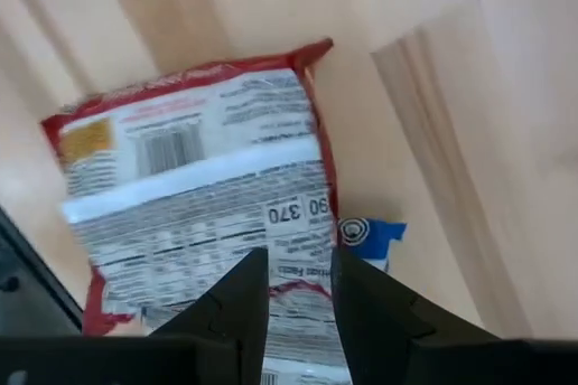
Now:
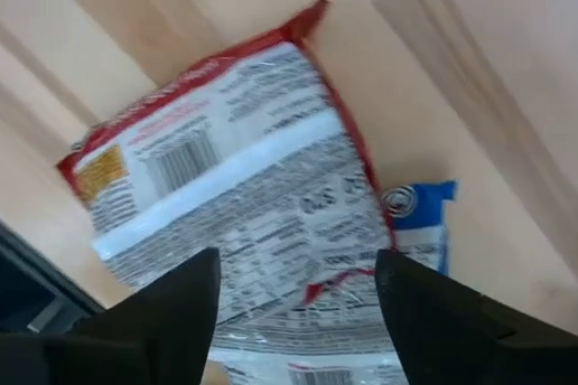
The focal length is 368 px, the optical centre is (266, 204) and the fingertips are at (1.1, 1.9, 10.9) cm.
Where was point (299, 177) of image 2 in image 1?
[272, 189]
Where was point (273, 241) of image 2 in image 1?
[236, 241]
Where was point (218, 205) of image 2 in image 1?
[194, 197]
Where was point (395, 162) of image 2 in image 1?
[357, 196]
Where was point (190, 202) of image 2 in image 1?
[168, 188]
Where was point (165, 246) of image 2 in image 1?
[133, 223]
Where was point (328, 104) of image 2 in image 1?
[312, 131]
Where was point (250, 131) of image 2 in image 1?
[239, 138]
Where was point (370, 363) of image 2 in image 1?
[295, 370]
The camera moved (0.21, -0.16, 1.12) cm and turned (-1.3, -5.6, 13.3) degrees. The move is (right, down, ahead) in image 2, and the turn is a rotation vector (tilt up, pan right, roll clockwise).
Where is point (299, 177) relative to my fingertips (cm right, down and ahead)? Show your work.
In image 1: (272, 189)
Lens distortion: small
Without the rotation = (272, 189) rotated by (1.3, 5.6, -13.3) degrees = (303, 175)
Disparity in x = 303 - 299 = 4 px, too small to triangulate
Depth ≈ 10.1 cm
Right of the camera = (x - centre x) × depth / focal length = (299 - 266) × 10.1 / 368 = 0.9 cm
Down from the camera = (y - centre y) × depth / focal length = (177 - 204) × 10.1 / 368 = -0.7 cm
From the fingertips = (right, down, depth) - fingertips = (0.9, -0.7, 10.1) - (1.1, 1.9, 10.9) = (-0.2, -2.6, -0.8) cm
Between the fingers? no
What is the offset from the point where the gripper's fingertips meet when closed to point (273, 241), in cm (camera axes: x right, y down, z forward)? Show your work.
In image 1: (236, 241)
Lens distortion: small
Without the rotation = (236, 241) rotated by (1.3, 5.6, -13.3) degrees = (280, 234)
Disparity in x = 280 - 273 = 7 px, too small to triangulate
Depth ≈ 11.0 cm
Right of the camera = (x - centre x) × depth / focal length = (273 - 266) × 11.0 / 368 = 0.2 cm
Down from the camera = (y - centre y) × depth / focal length = (241 - 204) × 11.0 / 368 = 1.1 cm
From the fingertips = (right, down, depth) - fingertips = (0.2, 1.1, 11.0) - (1.1, 1.9, 10.9) = (-0.9, -0.8, 0.1) cm
Between the fingers? yes
